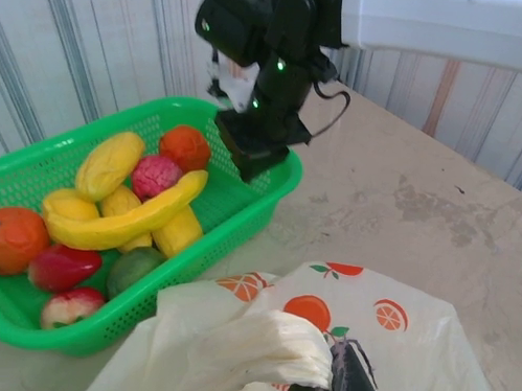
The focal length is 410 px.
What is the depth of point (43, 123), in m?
0.585
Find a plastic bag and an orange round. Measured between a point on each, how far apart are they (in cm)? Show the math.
Plastic bag: pixel (411, 371), depth: about 37.2 cm
Orange round: pixel (14, 236), depth: about 42.7 cm
Difference in the image plane: about 42.7 cm
Depth difference = 42.7 - 37.2 = 5.5 cm
Straight-line distance = sqrt(difference in the image plane^2 + depth difference^2) = sqrt(42.7^2 + 5.5^2) = 43.1 cm
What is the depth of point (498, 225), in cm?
65.3
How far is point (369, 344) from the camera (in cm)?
38.1
